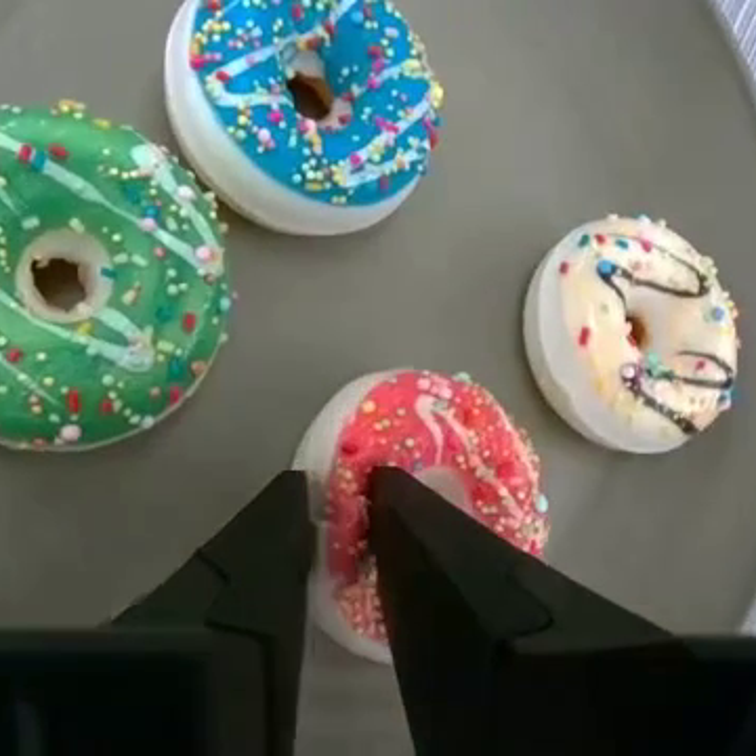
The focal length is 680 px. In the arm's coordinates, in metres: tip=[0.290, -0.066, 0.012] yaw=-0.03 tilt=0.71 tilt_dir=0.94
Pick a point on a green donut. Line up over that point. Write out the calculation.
Green donut: at (53, 295)
Going straight down, the gripper lands at: (343, 504)
Offset right in the image ≈ -0.047 m
Offset up in the image ≈ 0.029 m
Image right, in the arm's axes = (cos(yaw), sin(yaw)) = (cos(-0.03), sin(-0.03)) = (1.000, -0.030)
Image up, in the arm's axes = (-sin(yaw), cos(yaw)) = (0.030, 1.000)
Move = offset right * image right + offset up * image up = -0.047 * (1.000, -0.030) + 0.029 * (0.030, 1.000) = (-0.046, 0.030) m
Target = tip + move = (0.290, -0.066) + (-0.046, 0.030) = (0.244, -0.036) m
Length of the move = sqrt((-0.046)^2 + 0.030^2) = 0.055 m
Already lined up (within 0.02 m)? 0.055 >= 0.02, so no
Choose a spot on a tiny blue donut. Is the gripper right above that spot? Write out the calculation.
Tiny blue donut: at (305, 91)
Going straight down, the gripper lands at: (343, 504)
Offset right in the image ≈ -0.006 m
Offset up in the image ≈ 0.073 m
Image right, in the arm's axes = (cos(yaw), sin(yaw)) = (cos(-0.03), sin(-0.03)) = (1.000, -0.030)
Image up, in the arm's axes = (-sin(yaw), cos(yaw)) = (0.030, 1.000)
Move = offset right * image right + offset up * image up = -0.006 * (1.000, -0.030) + 0.073 * (0.030, 1.000) = (-0.004, 0.073) m
Target = tip + move = (0.290, -0.066) + (-0.004, 0.073) = (0.286, 0.007) m
Length of the move = sqrt((-0.004)^2 + 0.073^2) = 0.073 m
Lined up (within 0.02 m)? 0.073 >= 0.02, so no
